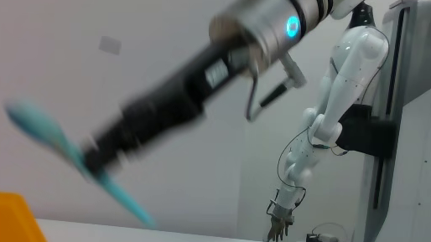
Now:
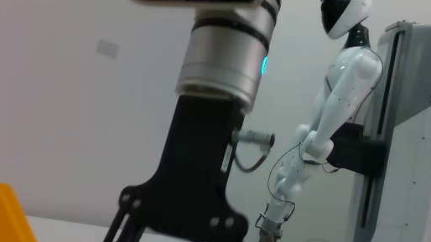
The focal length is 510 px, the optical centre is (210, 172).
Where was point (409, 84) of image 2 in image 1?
[417, 62]
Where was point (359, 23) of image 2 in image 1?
[362, 2]
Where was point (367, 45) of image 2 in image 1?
[372, 24]
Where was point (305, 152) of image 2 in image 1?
[314, 137]
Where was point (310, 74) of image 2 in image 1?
[314, 56]
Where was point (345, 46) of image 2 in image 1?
[350, 26]
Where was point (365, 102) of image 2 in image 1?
[372, 82]
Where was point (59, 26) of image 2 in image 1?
[60, 25]
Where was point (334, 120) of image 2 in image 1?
[342, 102]
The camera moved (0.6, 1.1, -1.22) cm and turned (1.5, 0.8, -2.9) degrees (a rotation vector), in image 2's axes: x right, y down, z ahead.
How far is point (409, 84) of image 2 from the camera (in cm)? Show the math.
Match in image 1: (417, 62)
Lens distortion: small
With the camera's turn undone = (417, 62) rotated by (-1.5, -0.8, 2.9) degrees = (413, 87)
Parallax in x = 413 − 409 = 4 px, too small to triangulate
Depth by eye ≈ 186.5 cm
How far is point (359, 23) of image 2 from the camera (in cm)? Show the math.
Match in image 1: (362, 2)
Lens distortion: small
With the camera's turn undone = (362, 2) rotated by (-1.5, -0.8, 2.9) degrees = (361, 25)
Parallax in x = 361 − 359 = 2 px, too small to triangulate
Depth by eye ≈ 191.5 cm
